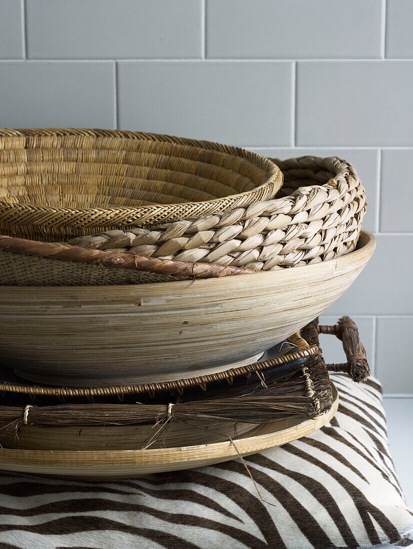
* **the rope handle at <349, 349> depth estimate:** 76.8cm
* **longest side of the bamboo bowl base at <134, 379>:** 21.4cm
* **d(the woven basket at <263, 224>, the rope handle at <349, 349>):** 23.1cm
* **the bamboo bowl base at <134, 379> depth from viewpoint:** 64.8cm
